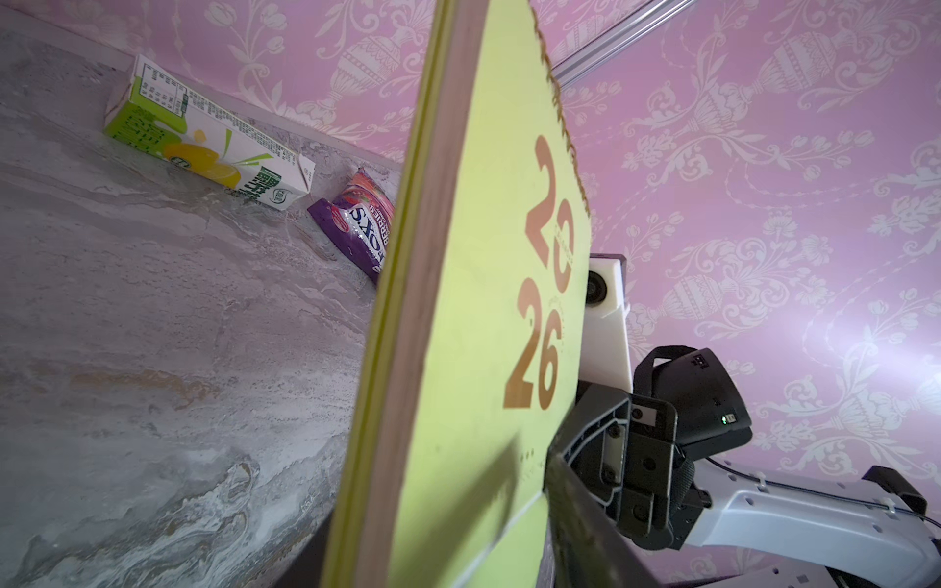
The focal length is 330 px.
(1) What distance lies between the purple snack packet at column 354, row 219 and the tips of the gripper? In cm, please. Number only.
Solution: 34.7
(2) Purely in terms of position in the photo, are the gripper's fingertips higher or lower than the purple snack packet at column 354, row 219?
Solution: lower
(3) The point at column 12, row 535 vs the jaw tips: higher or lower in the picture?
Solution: lower
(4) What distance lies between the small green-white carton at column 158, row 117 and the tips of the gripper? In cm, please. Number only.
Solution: 30.0
